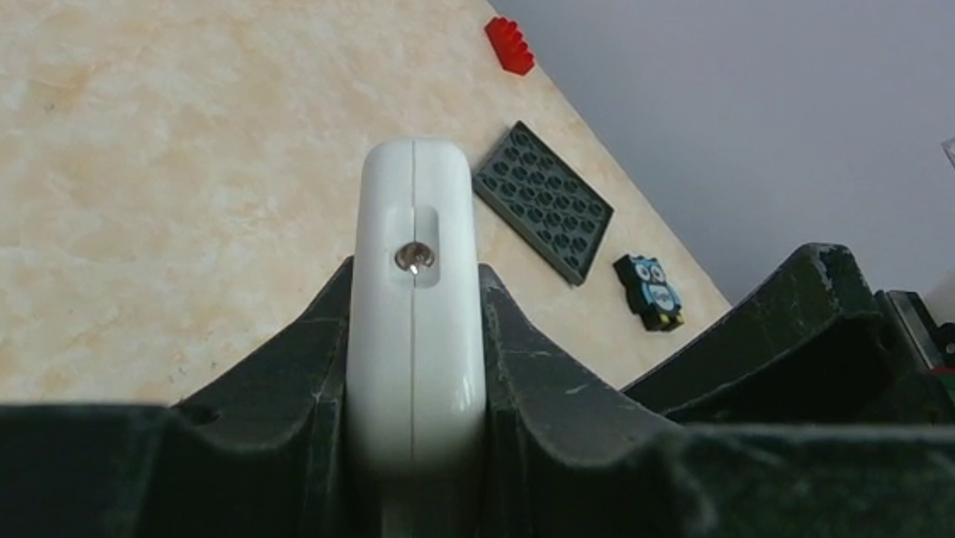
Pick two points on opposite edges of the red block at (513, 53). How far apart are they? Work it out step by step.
Actual size ≈ 7.0 cm
Edges: (495, 17), (523, 73)
Size in the image = √((523 - 495)² + (73 - 17)²) = 63 px
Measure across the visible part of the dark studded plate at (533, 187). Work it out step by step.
Actual size ≈ 12.9 cm
Edges: (492, 151), (596, 251)
Size in the image = √((596 - 492)² + (251 - 151)²) = 144 px
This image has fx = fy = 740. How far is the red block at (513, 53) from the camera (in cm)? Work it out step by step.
Distance from the camera = focal length · actual size / size in the image = 740 · 7.0 / 63 = 82.2 cm
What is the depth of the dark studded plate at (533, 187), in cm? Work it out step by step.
Distance from the camera = focal length · actual size / size in the image = 740 · 12.9 / 144 = 66.3 cm
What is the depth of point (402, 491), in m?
0.087
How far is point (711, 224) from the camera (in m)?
0.820
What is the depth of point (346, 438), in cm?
8.9
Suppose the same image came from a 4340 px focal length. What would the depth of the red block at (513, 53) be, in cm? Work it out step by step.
Distance from the camera = focal length · actual size / size in the image = 4340 · 7.0 / 63 = 482.2 cm
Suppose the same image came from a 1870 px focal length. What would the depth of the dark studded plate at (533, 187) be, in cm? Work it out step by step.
Distance from the camera = focal length · actual size / size in the image = 1870 · 12.9 / 144 = 167.5 cm
